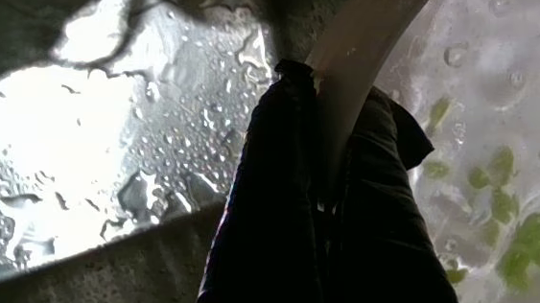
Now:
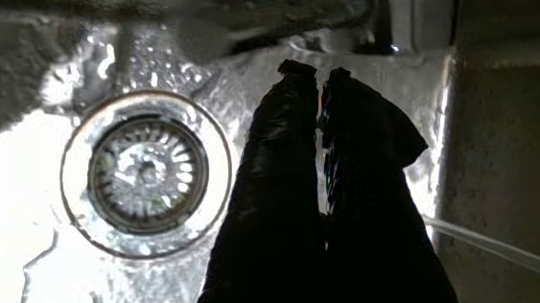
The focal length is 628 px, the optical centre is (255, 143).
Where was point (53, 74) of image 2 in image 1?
out of view
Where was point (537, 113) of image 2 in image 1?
out of view
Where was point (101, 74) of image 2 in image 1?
out of view
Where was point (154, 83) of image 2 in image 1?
out of view
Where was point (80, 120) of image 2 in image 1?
out of view
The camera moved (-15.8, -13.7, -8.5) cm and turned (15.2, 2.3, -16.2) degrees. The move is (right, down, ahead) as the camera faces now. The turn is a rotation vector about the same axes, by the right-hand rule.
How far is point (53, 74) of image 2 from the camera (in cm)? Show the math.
In image 1: out of view, so can't triangulate
Estimated depth ≈ 39.3 cm
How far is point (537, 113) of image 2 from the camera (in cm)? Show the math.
In image 1: out of view, so can't triangulate
Estimated depth ≈ 41.2 cm
